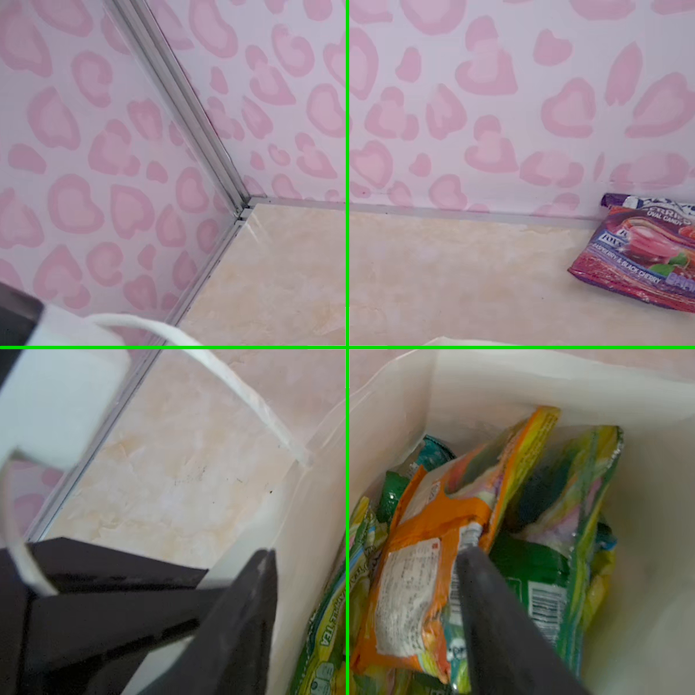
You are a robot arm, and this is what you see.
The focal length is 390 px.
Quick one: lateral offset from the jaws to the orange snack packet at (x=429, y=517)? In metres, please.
right 0.037 m

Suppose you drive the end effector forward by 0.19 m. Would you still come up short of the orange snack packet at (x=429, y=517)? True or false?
false

